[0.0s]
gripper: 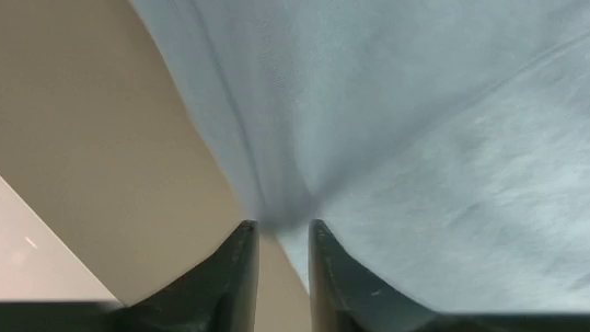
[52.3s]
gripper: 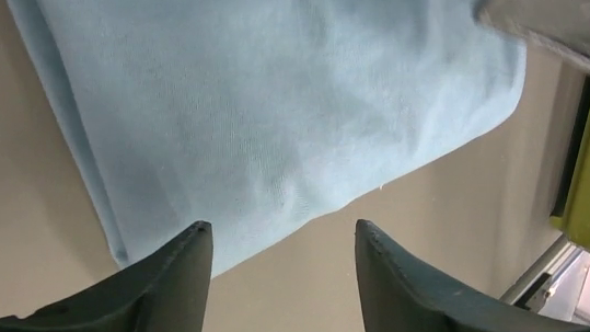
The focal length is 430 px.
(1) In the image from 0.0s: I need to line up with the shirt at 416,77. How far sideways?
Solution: Right by 50 millimeters.
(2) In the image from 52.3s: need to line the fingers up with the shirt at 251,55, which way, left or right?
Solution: Left.
